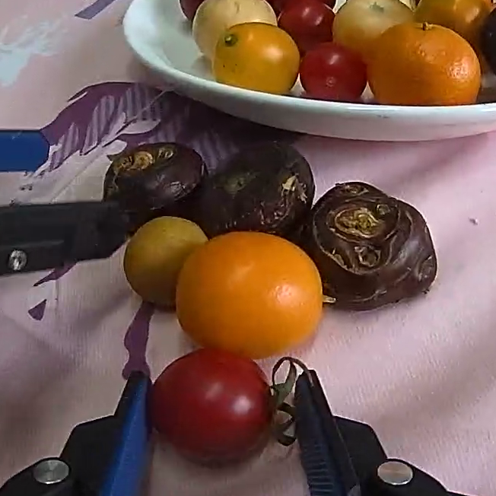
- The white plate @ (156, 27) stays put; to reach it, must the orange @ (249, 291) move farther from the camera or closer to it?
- farther
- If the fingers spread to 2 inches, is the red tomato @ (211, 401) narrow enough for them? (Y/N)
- Y
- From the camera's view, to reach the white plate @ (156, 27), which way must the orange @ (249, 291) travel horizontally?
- left
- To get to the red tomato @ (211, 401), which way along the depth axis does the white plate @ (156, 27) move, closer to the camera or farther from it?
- closer
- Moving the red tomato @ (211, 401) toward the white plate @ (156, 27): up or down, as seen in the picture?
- up
